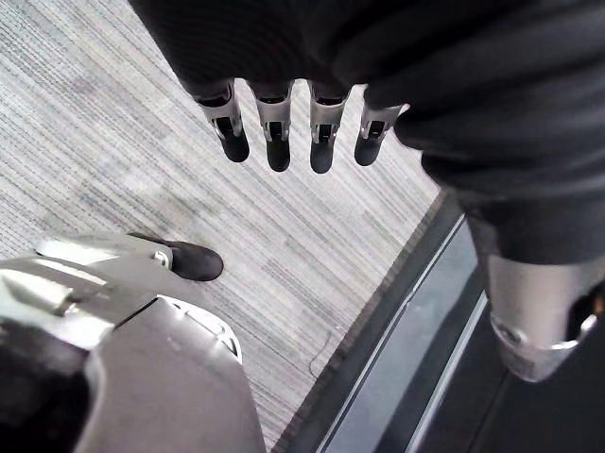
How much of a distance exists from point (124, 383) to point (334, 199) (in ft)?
1.889

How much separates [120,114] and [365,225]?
1.750 ft

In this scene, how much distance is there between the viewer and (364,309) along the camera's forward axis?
67.3 centimetres

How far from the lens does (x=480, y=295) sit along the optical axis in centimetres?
63.6

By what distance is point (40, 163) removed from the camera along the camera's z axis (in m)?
0.466

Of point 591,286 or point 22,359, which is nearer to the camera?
point 591,286

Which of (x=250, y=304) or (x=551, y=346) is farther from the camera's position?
(x=250, y=304)

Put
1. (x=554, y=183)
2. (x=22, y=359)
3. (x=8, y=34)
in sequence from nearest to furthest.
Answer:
1. (x=554, y=183)
2. (x=22, y=359)
3. (x=8, y=34)

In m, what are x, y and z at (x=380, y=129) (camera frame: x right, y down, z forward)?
(0.034, -0.051, 0.141)

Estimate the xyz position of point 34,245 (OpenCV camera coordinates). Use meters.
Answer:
(-0.442, 0.017, 0.460)

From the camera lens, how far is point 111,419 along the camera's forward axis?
0.106 m

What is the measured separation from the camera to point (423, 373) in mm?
566

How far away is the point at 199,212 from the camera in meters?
0.555

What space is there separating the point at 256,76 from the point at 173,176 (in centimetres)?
52.1

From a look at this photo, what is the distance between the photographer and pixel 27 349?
4.57 inches

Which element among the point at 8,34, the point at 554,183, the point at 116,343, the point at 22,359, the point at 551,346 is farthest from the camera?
the point at 8,34

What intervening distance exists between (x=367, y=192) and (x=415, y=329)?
1.059 feet

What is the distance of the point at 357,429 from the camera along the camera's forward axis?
50.5 cm

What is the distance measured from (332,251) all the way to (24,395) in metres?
0.572

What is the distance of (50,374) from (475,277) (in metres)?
0.699

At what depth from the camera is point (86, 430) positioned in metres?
0.099

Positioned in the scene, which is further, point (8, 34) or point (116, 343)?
point (8, 34)

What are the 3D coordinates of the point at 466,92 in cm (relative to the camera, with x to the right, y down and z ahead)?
(2.7, -2.5, 5.0)
